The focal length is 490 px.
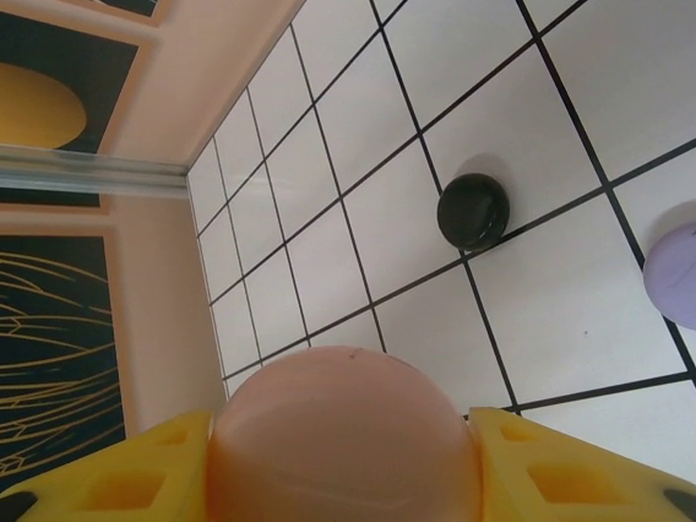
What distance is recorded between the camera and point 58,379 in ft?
1.867

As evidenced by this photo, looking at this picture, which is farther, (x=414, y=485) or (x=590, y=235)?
(x=590, y=235)

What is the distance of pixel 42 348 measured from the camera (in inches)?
22.48

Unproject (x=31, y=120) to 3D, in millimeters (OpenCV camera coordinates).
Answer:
(-384, -170, 571)

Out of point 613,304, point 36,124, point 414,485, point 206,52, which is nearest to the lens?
point 414,485

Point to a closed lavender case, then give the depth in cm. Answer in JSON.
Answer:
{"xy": [692, 273], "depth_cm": 21.3}

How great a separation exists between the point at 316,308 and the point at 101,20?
0.355m

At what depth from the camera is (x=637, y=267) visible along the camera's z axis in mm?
248

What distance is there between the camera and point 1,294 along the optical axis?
0.566 m

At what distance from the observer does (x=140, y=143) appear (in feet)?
2.192

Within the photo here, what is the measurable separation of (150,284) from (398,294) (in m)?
0.437

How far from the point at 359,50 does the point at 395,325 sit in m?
0.231

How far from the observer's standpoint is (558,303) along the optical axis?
28.0cm

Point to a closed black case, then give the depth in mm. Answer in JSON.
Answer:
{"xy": [473, 212], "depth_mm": 301}

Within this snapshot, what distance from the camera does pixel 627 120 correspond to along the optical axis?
0.821 feet

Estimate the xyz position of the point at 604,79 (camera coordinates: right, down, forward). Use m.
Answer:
(0.136, -0.096, 0.258)

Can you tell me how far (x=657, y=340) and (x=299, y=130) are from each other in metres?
0.352

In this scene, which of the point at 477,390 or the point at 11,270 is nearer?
the point at 477,390

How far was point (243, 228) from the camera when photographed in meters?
0.571
